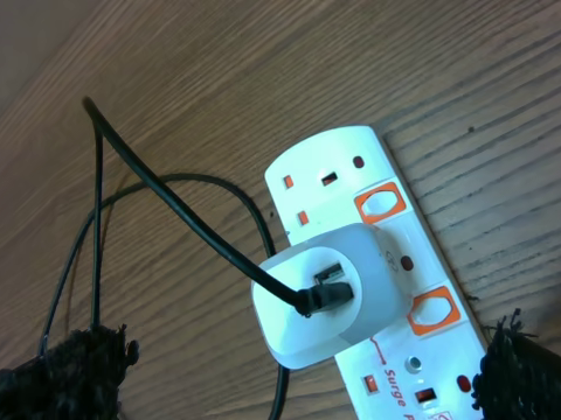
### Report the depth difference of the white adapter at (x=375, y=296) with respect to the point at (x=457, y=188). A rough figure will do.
-4 cm

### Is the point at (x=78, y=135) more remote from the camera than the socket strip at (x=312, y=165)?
yep

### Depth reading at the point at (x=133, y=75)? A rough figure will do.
33 cm

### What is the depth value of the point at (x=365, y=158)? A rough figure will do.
19 cm

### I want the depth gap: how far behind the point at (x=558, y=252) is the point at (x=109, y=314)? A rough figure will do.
16 cm

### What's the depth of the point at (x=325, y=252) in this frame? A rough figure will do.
15 cm

